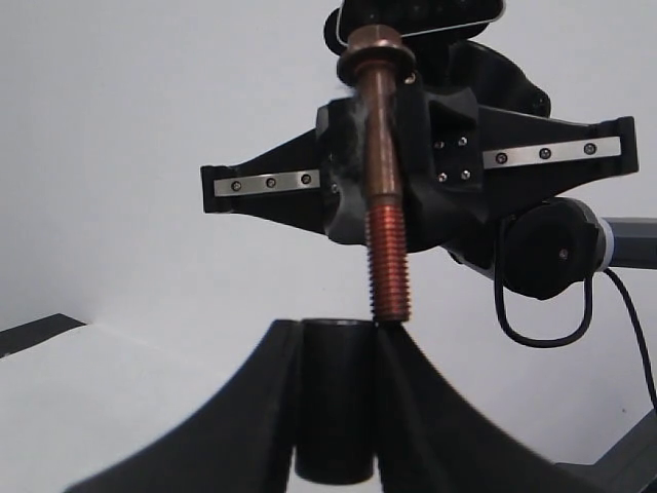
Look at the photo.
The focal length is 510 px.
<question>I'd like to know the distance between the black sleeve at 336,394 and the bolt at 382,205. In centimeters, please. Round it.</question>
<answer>4 centimeters</answer>
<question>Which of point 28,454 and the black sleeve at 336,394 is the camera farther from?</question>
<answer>point 28,454</answer>
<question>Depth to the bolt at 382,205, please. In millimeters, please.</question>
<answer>122 millimeters</answer>
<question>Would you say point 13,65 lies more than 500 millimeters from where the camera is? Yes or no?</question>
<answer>yes</answer>
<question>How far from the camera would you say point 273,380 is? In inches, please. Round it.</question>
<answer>3 inches</answer>
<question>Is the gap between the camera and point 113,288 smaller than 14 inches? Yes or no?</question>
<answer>no</answer>
